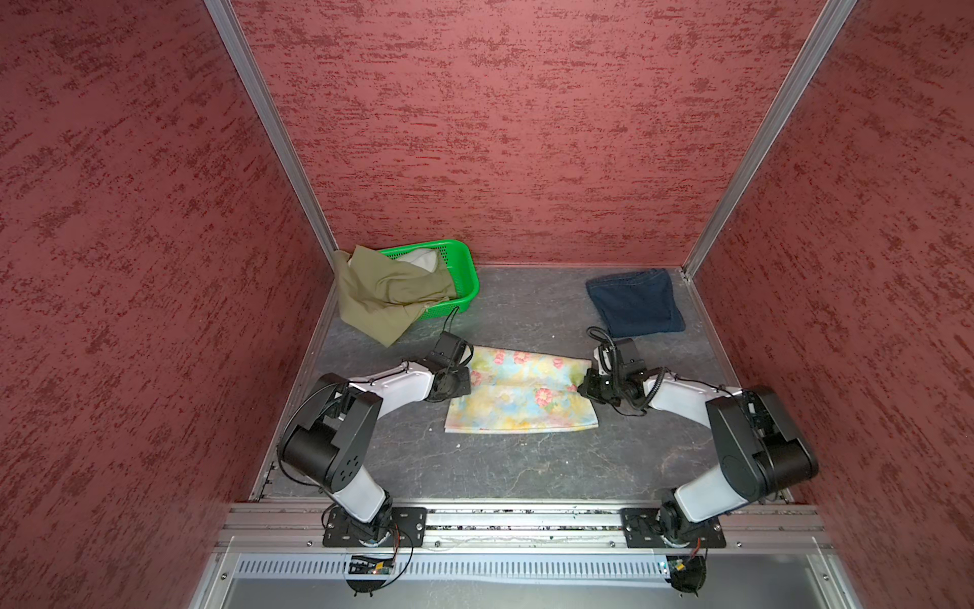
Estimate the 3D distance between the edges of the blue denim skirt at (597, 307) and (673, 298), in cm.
22.1
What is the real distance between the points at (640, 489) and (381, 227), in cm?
99.9
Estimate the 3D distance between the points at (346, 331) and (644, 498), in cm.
87.7
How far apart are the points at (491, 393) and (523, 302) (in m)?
0.33
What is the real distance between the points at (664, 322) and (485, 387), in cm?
55.4
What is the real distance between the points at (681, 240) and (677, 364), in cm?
43.1
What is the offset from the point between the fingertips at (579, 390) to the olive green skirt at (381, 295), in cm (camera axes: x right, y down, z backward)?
-57.3, -24.8, -18.7
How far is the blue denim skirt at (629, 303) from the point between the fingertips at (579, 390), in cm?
34.1
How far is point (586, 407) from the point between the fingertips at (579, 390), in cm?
6.8
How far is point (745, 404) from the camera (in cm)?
51.9
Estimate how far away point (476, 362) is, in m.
0.98
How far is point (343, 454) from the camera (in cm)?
45.4
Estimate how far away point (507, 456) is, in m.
0.85
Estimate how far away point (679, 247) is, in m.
1.22
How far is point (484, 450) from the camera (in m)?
0.86
